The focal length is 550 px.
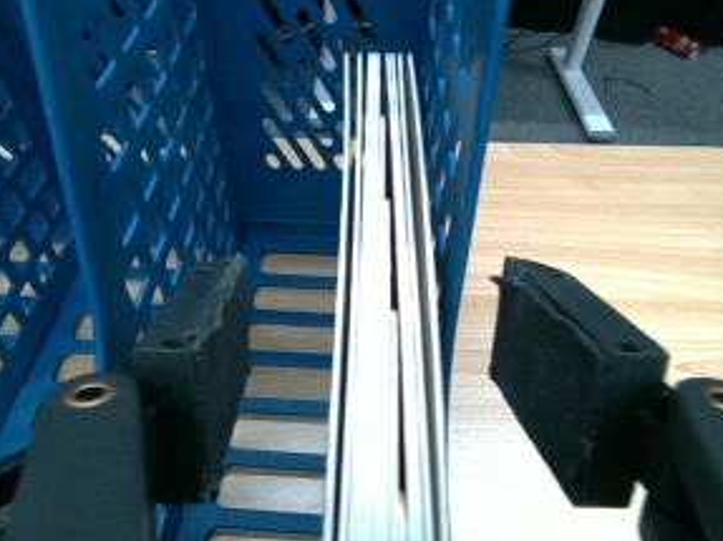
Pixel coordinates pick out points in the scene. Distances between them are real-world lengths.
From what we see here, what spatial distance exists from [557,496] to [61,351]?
0.723ft

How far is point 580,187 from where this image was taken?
0.341m

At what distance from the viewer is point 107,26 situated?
0.123 metres

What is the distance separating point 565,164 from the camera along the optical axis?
1.169 feet

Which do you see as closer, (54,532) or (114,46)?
(54,532)

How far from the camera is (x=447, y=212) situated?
12.3 centimetres

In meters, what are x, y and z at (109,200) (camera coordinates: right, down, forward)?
(-0.061, -0.017, 0.128)

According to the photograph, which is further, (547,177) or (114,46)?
(547,177)

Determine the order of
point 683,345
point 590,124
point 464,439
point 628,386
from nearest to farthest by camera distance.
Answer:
point 628,386 → point 464,439 → point 683,345 → point 590,124

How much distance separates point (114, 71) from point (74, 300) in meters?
0.167

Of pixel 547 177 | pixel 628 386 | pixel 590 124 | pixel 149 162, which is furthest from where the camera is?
pixel 590 124

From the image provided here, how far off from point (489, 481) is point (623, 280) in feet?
0.451

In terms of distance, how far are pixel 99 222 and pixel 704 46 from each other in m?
2.191

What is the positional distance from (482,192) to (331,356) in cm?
15.0

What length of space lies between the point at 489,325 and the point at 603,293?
0.212 feet

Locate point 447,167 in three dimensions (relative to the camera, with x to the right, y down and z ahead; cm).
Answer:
(2.0, -2.4, 12.8)

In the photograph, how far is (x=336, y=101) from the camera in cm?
23.4

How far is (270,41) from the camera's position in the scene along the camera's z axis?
0.707 feet

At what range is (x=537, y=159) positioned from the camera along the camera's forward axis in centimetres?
35.8

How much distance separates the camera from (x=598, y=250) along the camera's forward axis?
1.002 feet

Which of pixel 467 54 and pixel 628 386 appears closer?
pixel 628 386

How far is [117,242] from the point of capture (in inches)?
5.27

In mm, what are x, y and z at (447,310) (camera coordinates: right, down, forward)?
(17, 8, 108)
